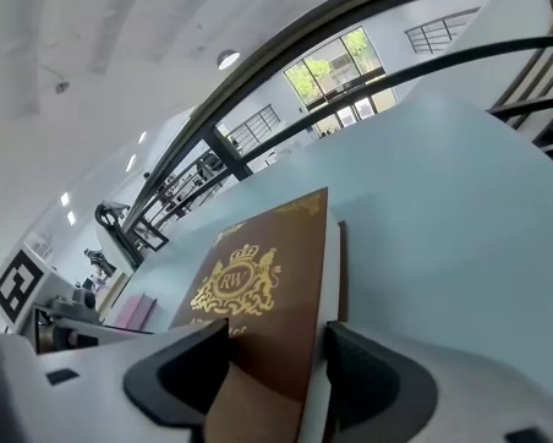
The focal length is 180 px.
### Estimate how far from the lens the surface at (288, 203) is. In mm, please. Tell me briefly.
The surface at (288, 203) lies at roughly 165 millimeters from the camera.

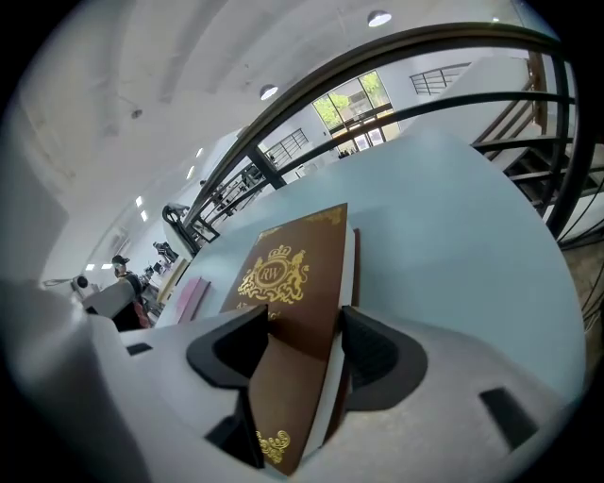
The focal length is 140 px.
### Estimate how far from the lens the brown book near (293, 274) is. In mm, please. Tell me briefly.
The brown book near (293, 274) lies at roughly 129 millimeters from the camera.

